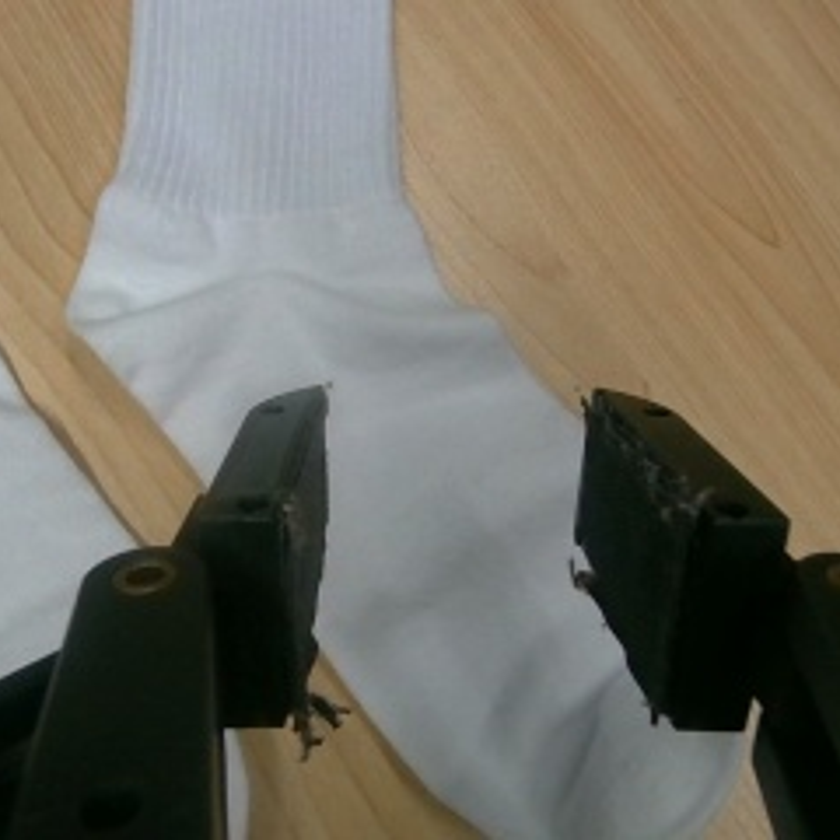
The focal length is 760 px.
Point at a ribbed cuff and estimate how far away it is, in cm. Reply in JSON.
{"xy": [260, 134], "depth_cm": 20.0}
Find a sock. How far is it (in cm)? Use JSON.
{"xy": [260, 288], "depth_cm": 19.0}
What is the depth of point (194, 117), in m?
0.20
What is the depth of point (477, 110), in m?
0.21
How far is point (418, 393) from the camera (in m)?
0.19
